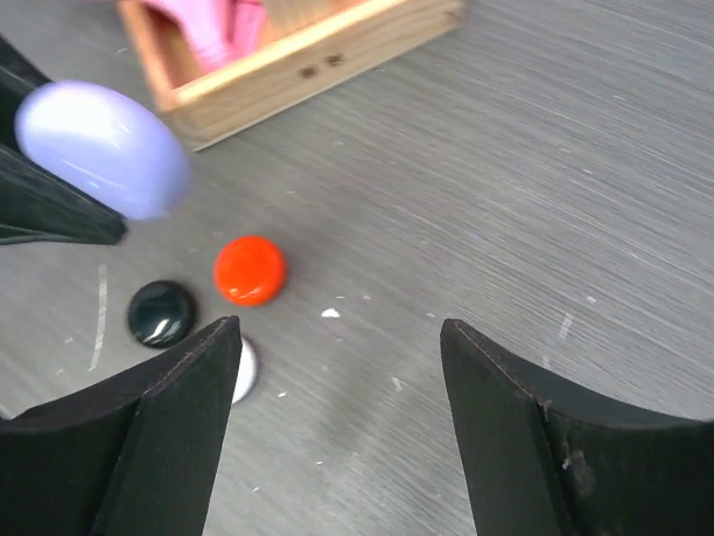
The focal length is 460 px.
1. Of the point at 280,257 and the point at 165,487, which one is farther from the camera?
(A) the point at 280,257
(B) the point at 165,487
A
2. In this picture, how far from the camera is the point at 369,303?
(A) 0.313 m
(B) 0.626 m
A
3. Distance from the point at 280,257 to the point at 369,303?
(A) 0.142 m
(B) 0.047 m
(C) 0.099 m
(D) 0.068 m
D
